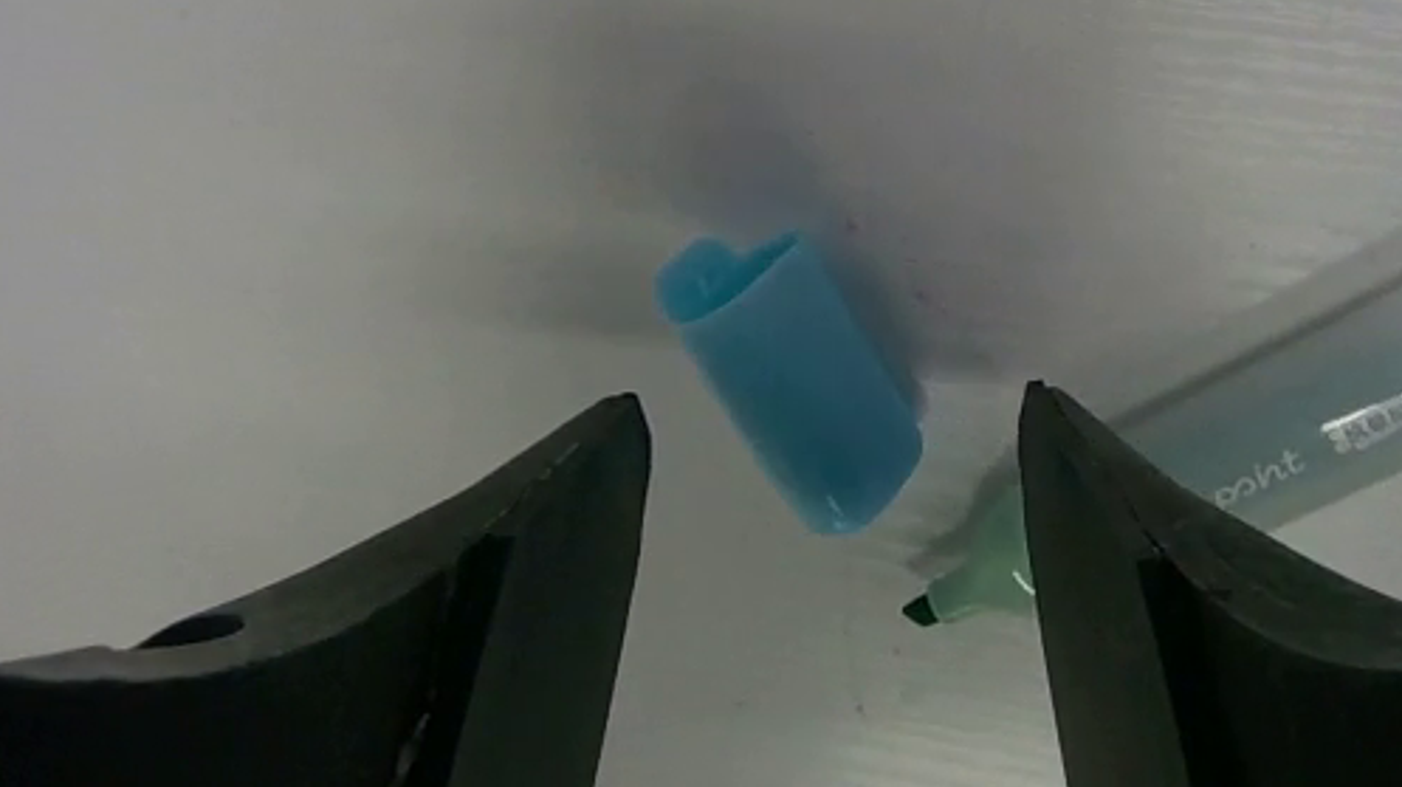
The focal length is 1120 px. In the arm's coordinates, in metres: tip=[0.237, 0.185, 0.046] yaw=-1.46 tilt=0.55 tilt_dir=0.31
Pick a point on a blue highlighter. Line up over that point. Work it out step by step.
Blue highlighter: at (768, 331)
Going straight down, the gripper lands at: (840, 392)
Error right in the image ≈ -0.009 m
Error up in the image ≈ 0.010 m
Image right, in the arm's axes = (cos(yaw), sin(yaw)) = (cos(-1.46), sin(-1.46)) = (0.111, -0.994)
Image up, in the arm's axes = (-sin(yaw), cos(yaw)) = (0.994, 0.111)
Move = error right · image right + error up · image up = -0.009 · (0.111, -0.994) + 0.010 · (0.994, 0.111) = (0.009, 0.010) m
New position = tip + move = (0.237, 0.185) + (0.009, 0.010) = (0.246, 0.195) m
Length of the move = √(0.009² + 0.010²) = 0.013 m
Already lined up (within 0.02 m)? 0.013 < 0.02, so yes
